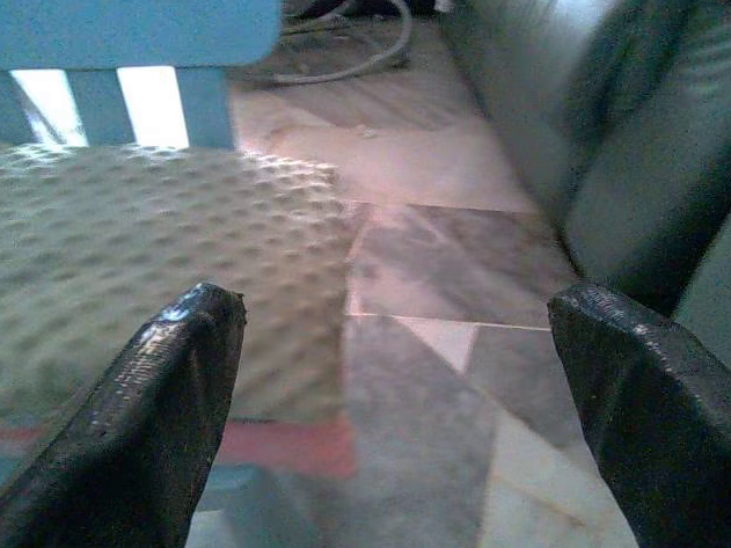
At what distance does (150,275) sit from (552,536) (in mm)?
545

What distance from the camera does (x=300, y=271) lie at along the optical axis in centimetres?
29.1

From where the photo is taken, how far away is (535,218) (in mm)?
932

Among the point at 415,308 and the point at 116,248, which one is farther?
the point at 415,308

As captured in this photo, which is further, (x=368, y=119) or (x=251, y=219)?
(x=368, y=119)

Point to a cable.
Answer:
[406,36]

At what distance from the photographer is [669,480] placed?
66 millimetres

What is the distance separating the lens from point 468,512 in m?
0.573

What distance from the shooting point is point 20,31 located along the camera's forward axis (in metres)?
0.360

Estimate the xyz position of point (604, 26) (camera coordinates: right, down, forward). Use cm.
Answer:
(30.6, -31.9, 59.7)

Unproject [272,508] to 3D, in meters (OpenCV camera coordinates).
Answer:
(-0.078, 0.196, 0.391)

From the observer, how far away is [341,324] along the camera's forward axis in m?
0.287

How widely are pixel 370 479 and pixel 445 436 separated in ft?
0.386

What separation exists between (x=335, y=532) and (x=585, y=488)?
319 millimetres

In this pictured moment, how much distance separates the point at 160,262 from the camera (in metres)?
0.283

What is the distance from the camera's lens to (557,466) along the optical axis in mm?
613

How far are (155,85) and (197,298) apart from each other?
38.0cm

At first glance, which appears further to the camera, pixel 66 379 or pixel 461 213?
pixel 461 213

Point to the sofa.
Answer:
[619,138]
